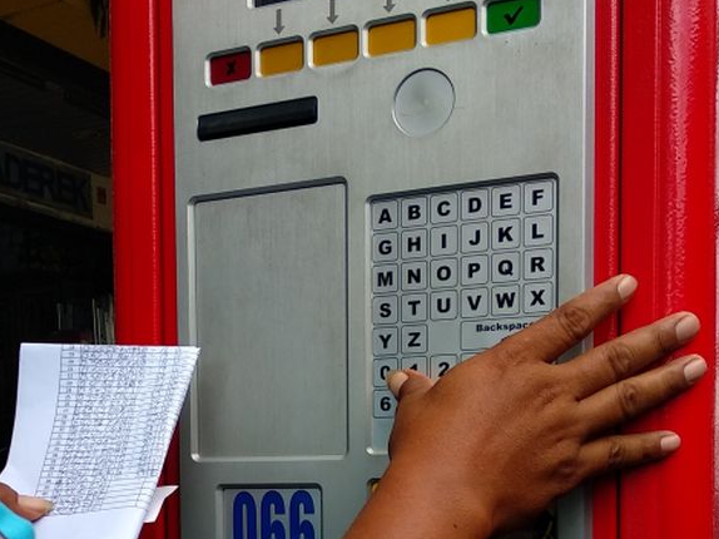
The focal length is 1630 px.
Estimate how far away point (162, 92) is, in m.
1.28
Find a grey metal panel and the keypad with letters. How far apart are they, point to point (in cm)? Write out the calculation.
Grey metal panel: pixel (271, 325), depth ~ 123.5 cm
Keypad with letters: pixel (455, 275), depth ~ 117.1 cm
Difference in the image plane ~ 13.7 cm
Depth difference = 123.5 - 117.1 = 6.4 cm
Distance = sqrt(difference in the image plane**2 + depth difference**2) = sqrt(13.7**2 + 6.4**2) = 15.1 cm
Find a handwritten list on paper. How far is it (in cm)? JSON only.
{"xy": [94, 439], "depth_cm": 117.0}
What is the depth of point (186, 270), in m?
1.27
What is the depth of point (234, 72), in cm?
124.6
